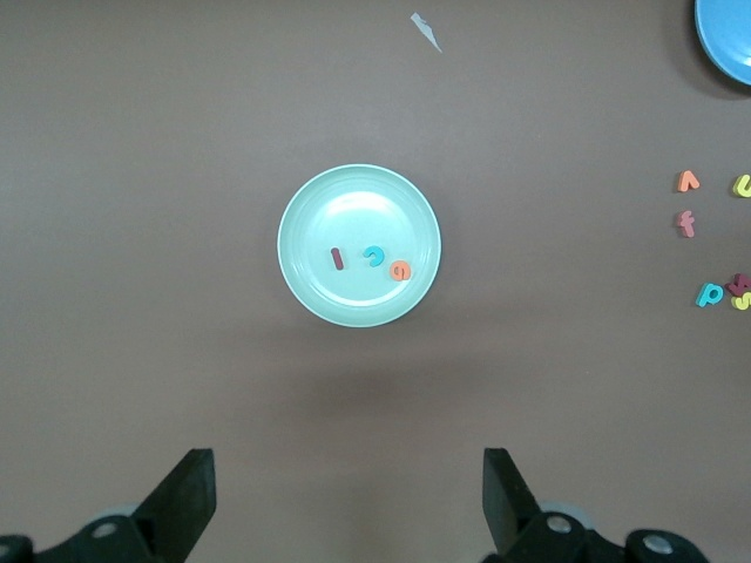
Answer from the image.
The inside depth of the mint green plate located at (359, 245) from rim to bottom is 16 mm.
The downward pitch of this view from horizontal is 82°.
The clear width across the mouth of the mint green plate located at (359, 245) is 186 mm.
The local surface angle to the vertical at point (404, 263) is 86°.
